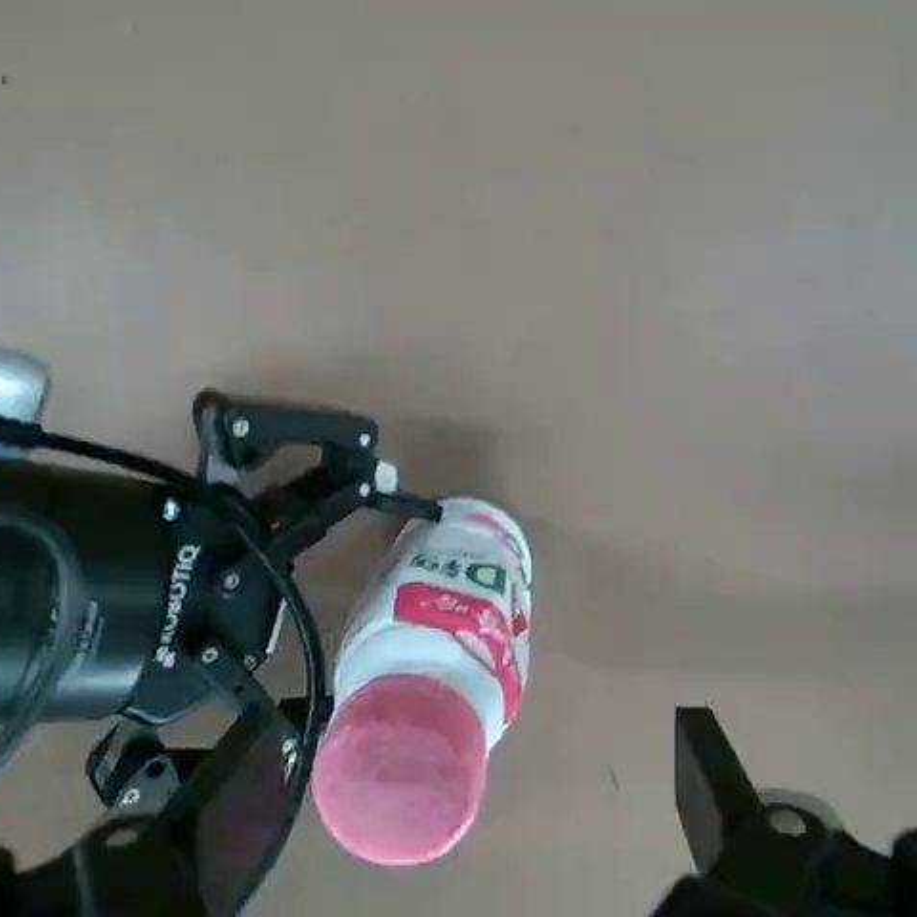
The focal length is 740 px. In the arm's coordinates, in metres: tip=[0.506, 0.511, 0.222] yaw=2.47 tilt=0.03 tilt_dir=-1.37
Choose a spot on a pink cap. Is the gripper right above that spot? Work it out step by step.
Pink cap: pixel (402, 765)
Where the gripper would land: (506, 601)
Offset right in the picture ≈ -0.021 m
Offset up in the picture ≈ -0.018 m
Picture right, in the arm's axes = (cos(yaw), sin(yaw)) = (cos(2.47), sin(2.47)) = (-0.783, 0.622)
Picture up, in the arm's axes = (-sin(yaw), cos(yaw)) = (-0.622, -0.783)
Move = offset right * picture right + offset up * picture up = -0.021 * (-0.783, 0.622) + (-0.018) * (-0.622, -0.783) = (0.028, 0.001) m
Goal = tip + move = (0.506, 0.511) + (0.028, 0.001) = (0.534, 0.512) m
Distance to move = sqrt(0.028^2 + 0.001^2) = 0.028 m
Lined up (within 0.02 m)? 0.028 >= 0.02, so no
